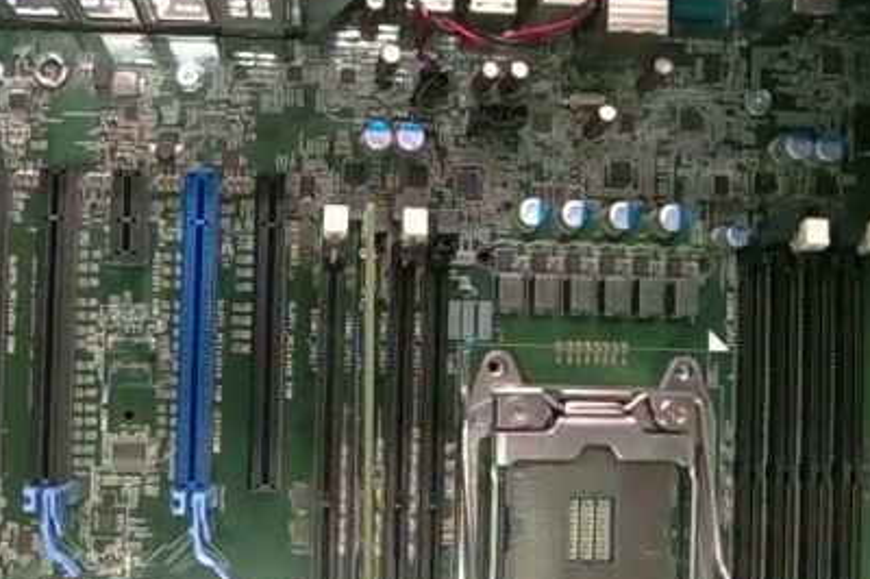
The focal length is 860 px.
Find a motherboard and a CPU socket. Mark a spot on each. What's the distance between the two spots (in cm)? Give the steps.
Motherboard: pixel (222, 353), depth ≈ 25.2 cm
CPU socket: pixel (590, 530), depth ≈ 25.2 cm
Gap across the image ≈ 12.0 cm
Depth gap = 25.2 - 25.2 = 0.0 cm
Total distance = √(gap across the image² + depth gap²) = √(12.0² + 0.0²) = 12.0 cm
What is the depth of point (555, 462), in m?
0.25
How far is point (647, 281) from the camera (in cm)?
25.1
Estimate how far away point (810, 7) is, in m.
0.23
